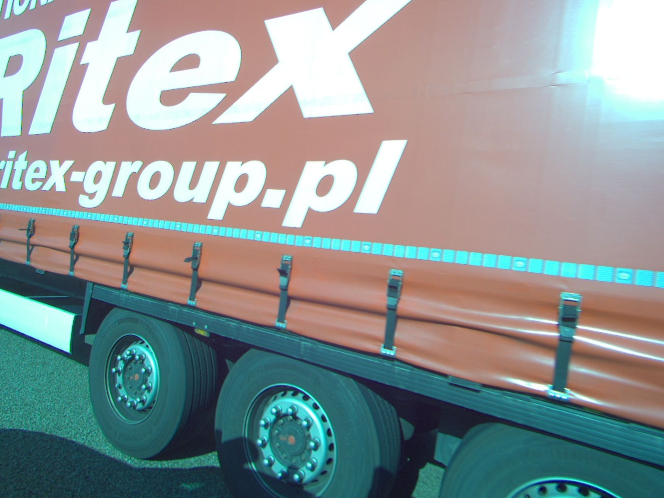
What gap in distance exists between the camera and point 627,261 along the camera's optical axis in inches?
72.7

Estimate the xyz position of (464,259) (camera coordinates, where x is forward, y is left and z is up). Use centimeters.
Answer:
(216, -68, -6)

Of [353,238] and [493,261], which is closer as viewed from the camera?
[493,261]

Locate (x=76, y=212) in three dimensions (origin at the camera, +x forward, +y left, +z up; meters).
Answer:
(3.06, 1.97, 0.27)

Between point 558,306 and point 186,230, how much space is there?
1941 millimetres

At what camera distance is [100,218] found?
116 inches

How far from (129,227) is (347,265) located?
1673 millimetres

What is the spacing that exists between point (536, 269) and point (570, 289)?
0.17m

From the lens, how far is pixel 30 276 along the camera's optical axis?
4.46m

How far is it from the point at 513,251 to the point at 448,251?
32 centimetres

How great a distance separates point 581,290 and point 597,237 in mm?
273

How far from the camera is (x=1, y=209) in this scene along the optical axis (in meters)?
3.70

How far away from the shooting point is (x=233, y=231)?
226 cm

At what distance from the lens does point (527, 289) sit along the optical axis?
1.93 meters

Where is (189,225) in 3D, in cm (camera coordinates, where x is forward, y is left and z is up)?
(244, 86, 14)

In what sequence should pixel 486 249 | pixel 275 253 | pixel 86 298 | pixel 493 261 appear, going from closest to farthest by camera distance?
1. pixel 493 261
2. pixel 486 249
3. pixel 275 253
4. pixel 86 298

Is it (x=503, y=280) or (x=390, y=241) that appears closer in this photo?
(x=503, y=280)

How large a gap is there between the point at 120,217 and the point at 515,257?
2548 millimetres

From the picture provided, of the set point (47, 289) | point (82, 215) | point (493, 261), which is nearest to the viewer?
point (493, 261)

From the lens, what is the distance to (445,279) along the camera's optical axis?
2.16 metres

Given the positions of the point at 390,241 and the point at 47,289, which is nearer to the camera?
the point at 390,241

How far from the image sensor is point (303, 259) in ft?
8.35

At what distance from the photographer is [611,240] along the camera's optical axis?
1.88m
